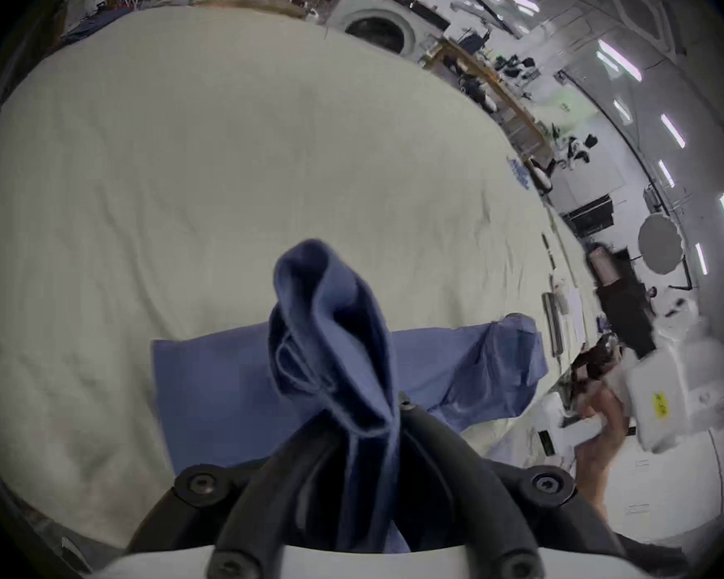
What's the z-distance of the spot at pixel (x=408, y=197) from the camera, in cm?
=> 30.5 centimeters
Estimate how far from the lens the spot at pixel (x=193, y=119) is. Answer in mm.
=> 172 millimeters
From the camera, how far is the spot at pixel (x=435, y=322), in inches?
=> 10.6 inches
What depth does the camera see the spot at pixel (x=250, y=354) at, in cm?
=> 15.5 centimeters
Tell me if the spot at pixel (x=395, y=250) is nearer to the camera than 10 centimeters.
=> No
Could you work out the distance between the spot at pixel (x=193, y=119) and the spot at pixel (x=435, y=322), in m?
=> 0.371 meters
